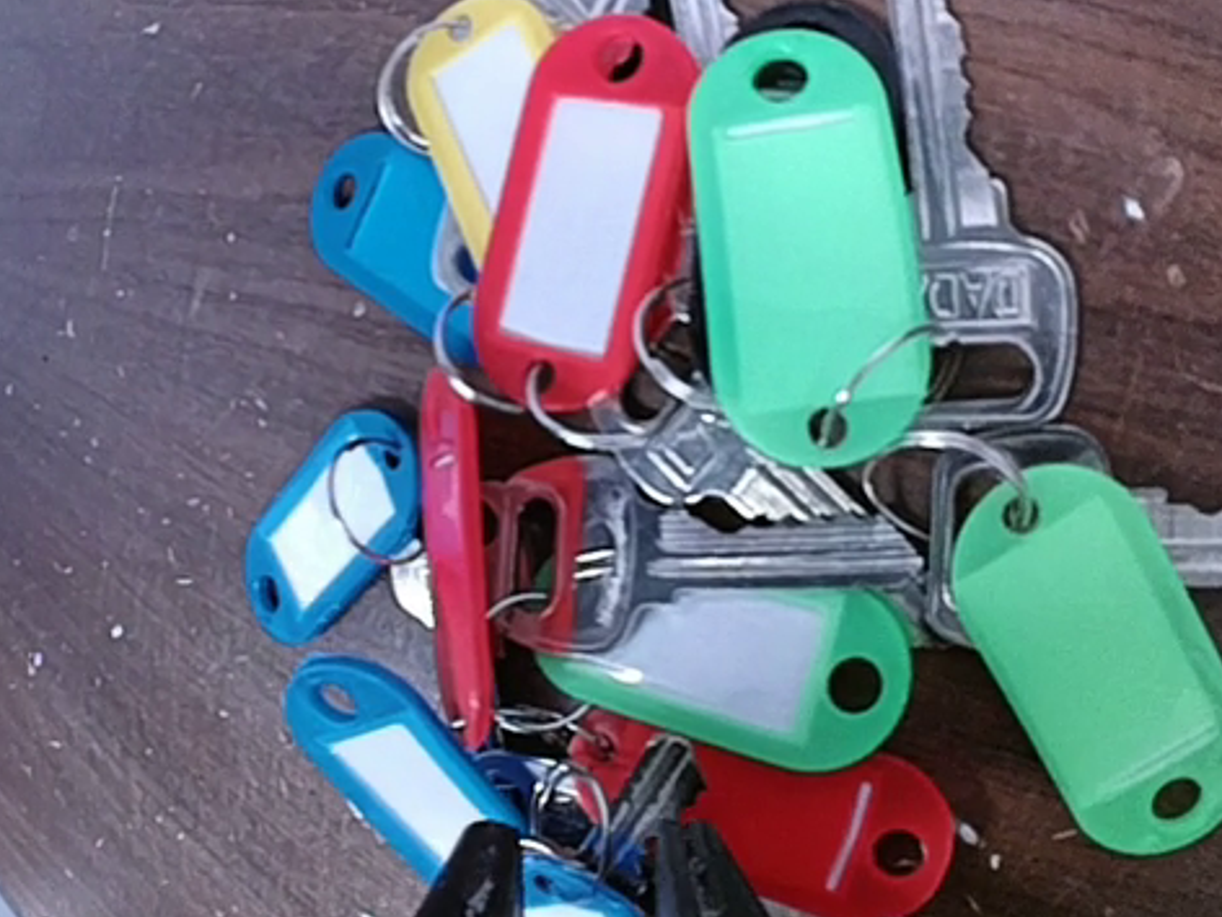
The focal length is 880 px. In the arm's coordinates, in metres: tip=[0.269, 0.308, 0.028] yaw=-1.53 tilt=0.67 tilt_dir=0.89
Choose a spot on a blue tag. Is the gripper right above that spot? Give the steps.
Blue tag: at (306, 568)
Where the gripper would land: (624, 829)
Gap right in the picture ≈ -0.059 m
Gap up in the picture ≈ 0.028 m
Picture right, in the arm's axes = (cos(yaw), sin(yaw)) = (cos(-1.53), sin(-1.53)) = (0.041, -0.999)
Picture up, in the arm's axes = (-sin(yaw), cos(yaw)) = (0.999, 0.041)
Move = gap right × picture right + gap up × picture up = -0.059 × (0.041, -0.999) + 0.028 × (0.999, 0.041) = (0.026, 0.060) m
Target = tip + move = (0.269, 0.308) + (0.026, 0.060) = (0.295, 0.368) m
Distance to move = √(0.026² + 0.060²) = 0.065 m
Lined up (within 0.02 m)? 0.065 ≥ 0.02, so no
